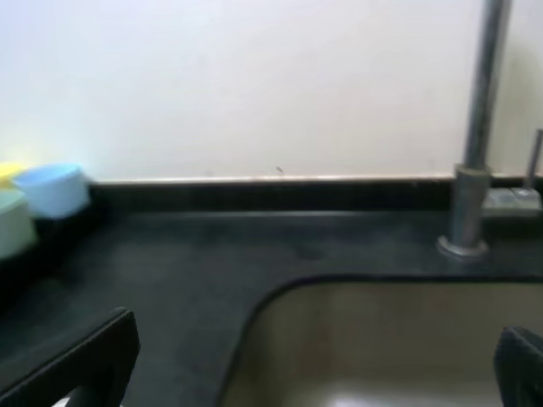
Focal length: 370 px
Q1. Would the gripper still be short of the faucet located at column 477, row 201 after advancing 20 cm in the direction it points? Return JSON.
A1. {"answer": true}

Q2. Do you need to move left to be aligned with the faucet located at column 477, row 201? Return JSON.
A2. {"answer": false}

